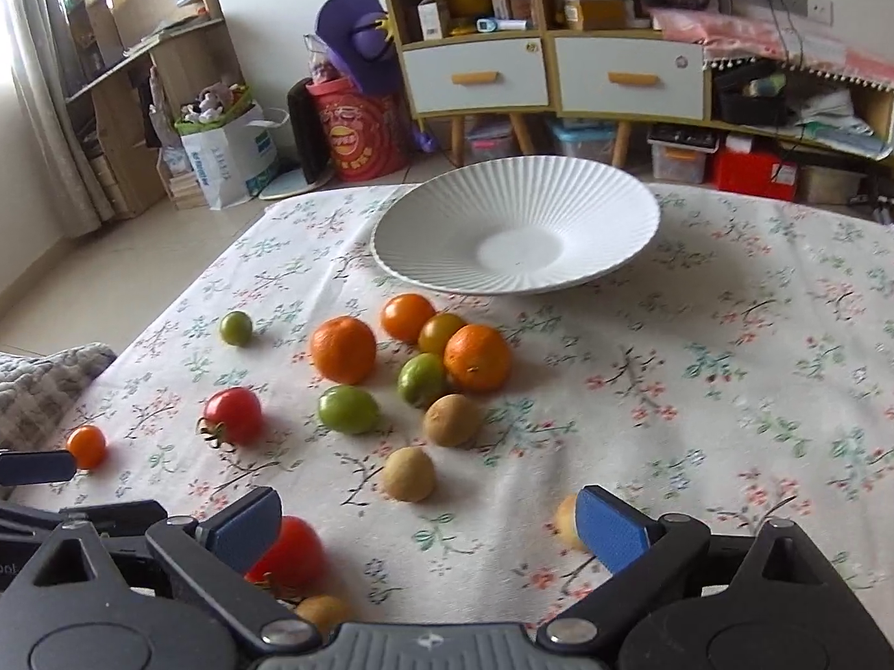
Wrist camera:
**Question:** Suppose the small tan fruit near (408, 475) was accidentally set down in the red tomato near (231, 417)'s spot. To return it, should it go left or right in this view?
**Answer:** right

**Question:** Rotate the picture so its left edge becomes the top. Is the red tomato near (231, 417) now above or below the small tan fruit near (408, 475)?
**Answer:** above

